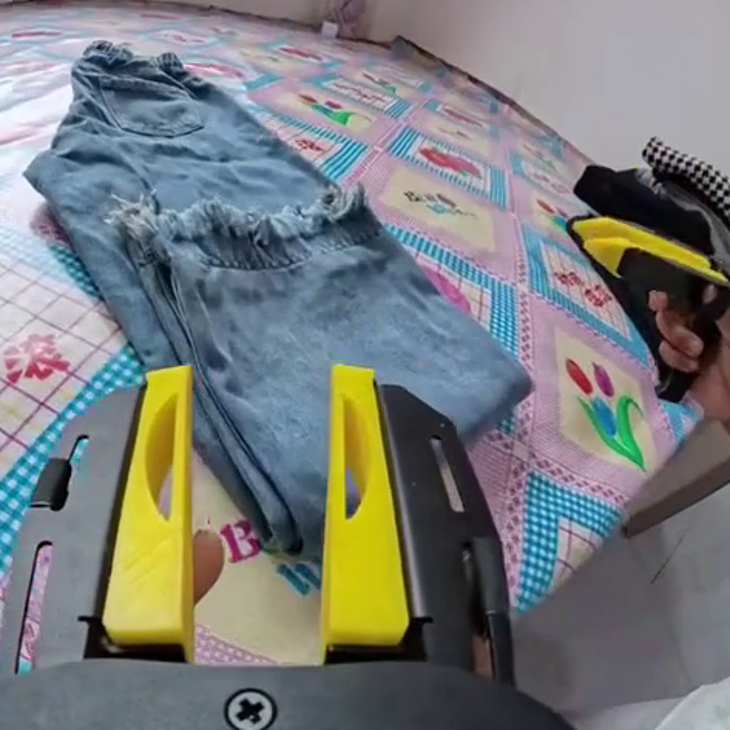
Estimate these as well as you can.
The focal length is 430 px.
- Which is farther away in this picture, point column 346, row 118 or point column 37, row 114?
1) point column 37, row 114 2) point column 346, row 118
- 2) point column 346, row 118
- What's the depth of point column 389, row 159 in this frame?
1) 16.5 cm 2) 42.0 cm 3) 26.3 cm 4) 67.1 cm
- 4) 67.1 cm
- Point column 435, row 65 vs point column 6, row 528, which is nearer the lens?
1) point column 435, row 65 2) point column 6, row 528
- 2) point column 6, row 528
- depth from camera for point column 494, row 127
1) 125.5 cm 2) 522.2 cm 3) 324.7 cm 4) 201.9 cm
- 1) 125.5 cm
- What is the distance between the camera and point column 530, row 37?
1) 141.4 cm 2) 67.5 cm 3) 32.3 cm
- 1) 141.4 cm
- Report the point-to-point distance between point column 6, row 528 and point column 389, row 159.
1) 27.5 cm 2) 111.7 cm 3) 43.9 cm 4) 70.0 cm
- 4) 70.0 cm
